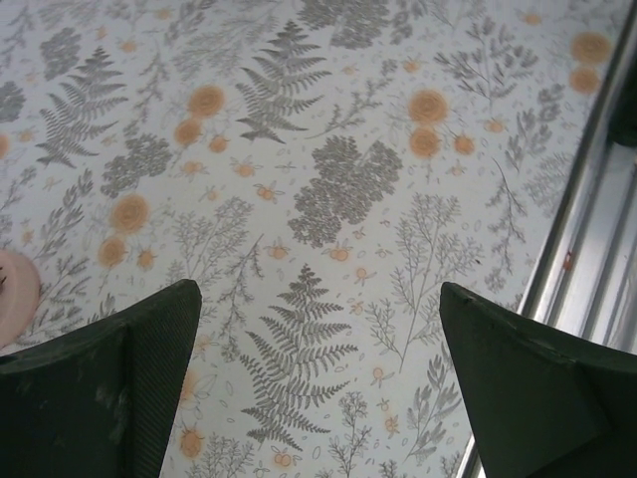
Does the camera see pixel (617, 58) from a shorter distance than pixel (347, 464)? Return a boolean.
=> False
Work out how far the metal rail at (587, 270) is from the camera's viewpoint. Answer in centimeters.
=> Approximately 34.5 centimeters.
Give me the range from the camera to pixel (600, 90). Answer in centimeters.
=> Approximately 38.8 centimeters.
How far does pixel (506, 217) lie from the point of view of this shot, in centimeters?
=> Approximately 36.3 centimeters.
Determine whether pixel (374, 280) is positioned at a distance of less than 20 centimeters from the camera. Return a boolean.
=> False
